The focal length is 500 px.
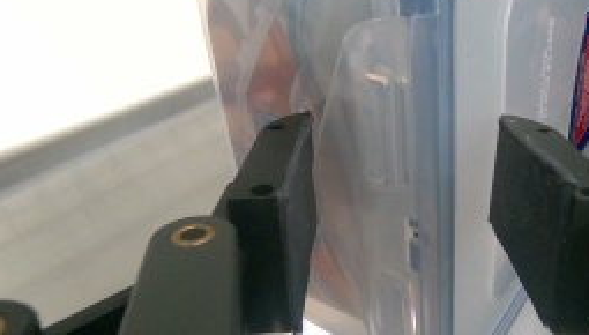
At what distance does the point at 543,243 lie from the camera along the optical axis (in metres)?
0.085

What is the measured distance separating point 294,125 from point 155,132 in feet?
1.063

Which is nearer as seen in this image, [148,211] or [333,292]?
[333,292]

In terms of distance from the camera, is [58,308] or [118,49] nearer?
[58,308]

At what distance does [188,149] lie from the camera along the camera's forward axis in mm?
417

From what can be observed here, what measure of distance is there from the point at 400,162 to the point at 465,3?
38mm

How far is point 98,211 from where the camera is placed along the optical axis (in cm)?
36.1

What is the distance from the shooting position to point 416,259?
0.128 m

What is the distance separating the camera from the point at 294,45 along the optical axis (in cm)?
13.3

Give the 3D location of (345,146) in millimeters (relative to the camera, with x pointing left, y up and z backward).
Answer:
(-14, 5, -130)

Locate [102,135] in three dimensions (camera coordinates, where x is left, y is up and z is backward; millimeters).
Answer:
(144, 25, -408)

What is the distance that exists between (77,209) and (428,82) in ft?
1.026

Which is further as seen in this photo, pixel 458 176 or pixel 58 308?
pixel 58 308

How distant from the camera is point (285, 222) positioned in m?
0.085

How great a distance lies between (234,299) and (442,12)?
0.066m

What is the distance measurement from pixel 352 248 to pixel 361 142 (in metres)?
0.039

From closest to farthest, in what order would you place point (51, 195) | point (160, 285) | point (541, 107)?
1. point (160, 285)
2. point (541, 107)
3. point (51, 195)

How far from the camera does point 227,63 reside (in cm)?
16.6

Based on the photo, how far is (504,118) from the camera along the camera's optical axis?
111mm

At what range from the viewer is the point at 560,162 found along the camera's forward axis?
0.085 meters

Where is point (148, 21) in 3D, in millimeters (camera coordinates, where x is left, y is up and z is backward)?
(142, 146, -526)

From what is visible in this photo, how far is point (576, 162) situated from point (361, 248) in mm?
71

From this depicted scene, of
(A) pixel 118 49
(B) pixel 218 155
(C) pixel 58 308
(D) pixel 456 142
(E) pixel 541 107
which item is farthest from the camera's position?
(A) pixel 118 49
